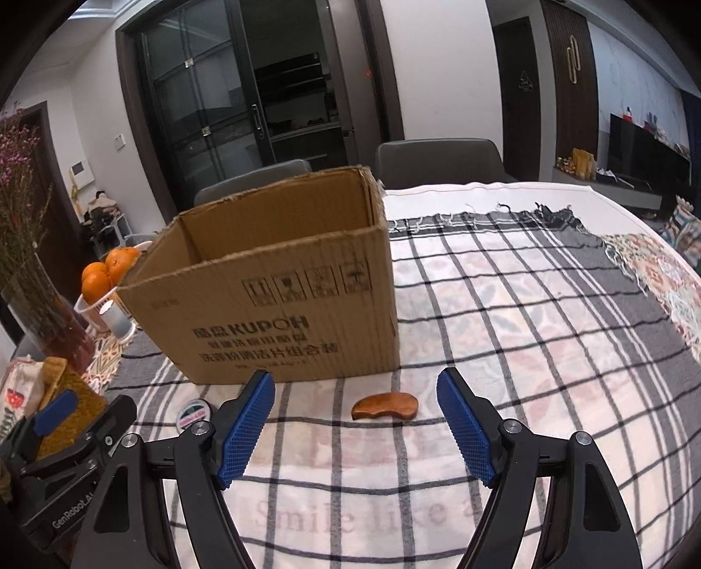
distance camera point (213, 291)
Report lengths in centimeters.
16.9 centimeters

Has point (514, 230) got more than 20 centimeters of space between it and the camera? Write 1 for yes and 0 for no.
1

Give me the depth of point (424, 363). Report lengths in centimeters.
24.6 centimeters

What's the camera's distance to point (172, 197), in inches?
55.8 inches

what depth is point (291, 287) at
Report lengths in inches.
6.7 inches

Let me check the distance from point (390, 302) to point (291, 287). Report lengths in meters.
0.067 meters

